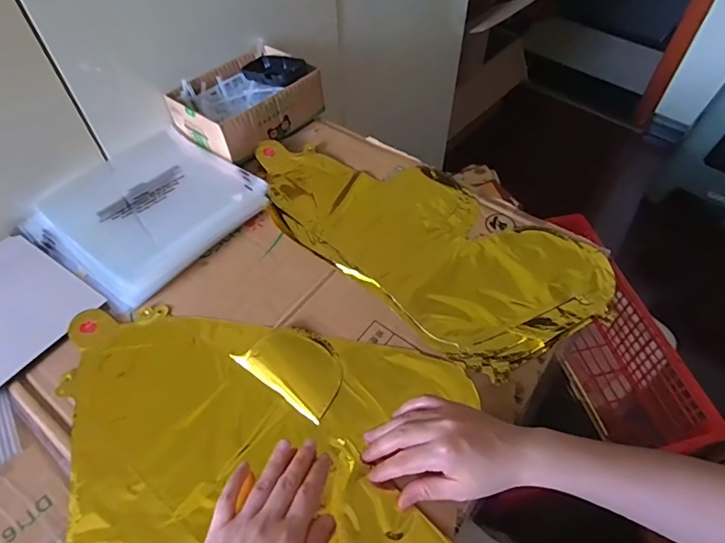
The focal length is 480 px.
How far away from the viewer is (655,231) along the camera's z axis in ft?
6.440

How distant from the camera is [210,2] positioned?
0.700 m

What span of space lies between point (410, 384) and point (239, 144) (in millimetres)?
390

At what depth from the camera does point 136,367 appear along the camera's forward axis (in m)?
0.483

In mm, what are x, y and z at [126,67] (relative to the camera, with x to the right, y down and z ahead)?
(-320, -278, 650)

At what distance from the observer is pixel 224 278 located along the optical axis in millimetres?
551

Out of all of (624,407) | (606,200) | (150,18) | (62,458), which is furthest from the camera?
(606,200)

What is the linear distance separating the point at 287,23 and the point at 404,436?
690mm

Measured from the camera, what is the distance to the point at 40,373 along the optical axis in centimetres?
48.7

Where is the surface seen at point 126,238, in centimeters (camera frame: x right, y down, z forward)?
(-27.7, -3.9, 56.8)

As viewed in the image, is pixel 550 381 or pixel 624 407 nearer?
pixel 550 381

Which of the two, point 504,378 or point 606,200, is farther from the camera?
point 606,200

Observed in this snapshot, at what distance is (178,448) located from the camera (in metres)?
0.440

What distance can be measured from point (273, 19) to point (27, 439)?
67.0 centimetres

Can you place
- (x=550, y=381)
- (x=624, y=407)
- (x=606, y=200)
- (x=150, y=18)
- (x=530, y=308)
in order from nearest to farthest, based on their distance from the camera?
(x=530, y=308) → (x=150, y=18) → (x=550, y=381) → (x=624, y=407) → (x=606, y=200)

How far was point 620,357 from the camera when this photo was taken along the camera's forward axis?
930mm

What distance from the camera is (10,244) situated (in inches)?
22.92

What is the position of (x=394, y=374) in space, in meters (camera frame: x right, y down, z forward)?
(0.032, 0.103, 0.479)

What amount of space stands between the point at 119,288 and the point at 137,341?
66 mm

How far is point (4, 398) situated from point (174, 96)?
0.420 meters

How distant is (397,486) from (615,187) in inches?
74.62

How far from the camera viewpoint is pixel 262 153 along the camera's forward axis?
661 mm
